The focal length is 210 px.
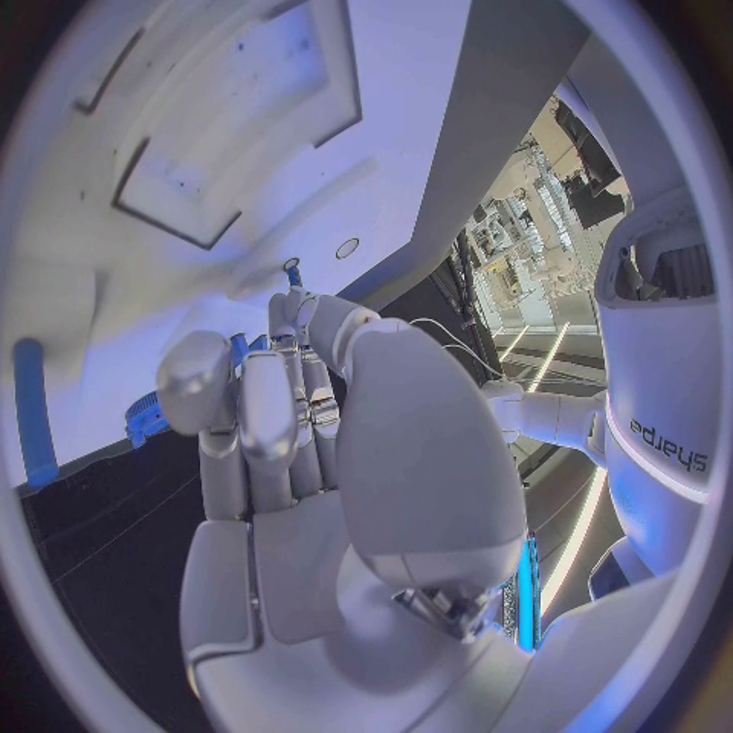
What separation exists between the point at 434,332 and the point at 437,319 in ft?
0.12

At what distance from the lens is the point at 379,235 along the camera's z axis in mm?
183

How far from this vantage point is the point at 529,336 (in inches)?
139.44

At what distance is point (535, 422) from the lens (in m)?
0.35

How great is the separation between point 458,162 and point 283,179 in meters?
0.15

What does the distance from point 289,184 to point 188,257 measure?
0.176 feet

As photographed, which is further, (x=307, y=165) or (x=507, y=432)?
(x=507, y=432)

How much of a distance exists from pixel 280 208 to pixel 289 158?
0.126ft

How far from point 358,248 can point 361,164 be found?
0.281 ft

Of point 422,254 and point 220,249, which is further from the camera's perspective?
point 422,254

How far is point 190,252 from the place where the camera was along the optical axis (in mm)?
69

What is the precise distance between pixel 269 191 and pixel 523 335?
517.2cm

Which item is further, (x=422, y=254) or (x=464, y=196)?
(x=422, y=254)

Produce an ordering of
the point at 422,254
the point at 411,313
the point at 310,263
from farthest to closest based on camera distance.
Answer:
the point at 411,313, the point at 422,254, the point at 310,263

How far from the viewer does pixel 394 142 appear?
87 mm

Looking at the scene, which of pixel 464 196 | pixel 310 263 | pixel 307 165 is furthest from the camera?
pixel 464 196

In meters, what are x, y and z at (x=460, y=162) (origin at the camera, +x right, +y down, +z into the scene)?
(0.088, -0.142, 0.133)

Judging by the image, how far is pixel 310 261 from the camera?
0.469 feet

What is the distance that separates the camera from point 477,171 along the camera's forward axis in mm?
160

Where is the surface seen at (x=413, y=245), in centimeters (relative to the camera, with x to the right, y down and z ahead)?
(7.7, -13.9, 27.0)

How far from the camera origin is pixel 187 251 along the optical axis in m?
0.07

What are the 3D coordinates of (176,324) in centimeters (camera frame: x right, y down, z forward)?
(-11.4, -2.1, 9.8)

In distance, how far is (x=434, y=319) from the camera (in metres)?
0.66
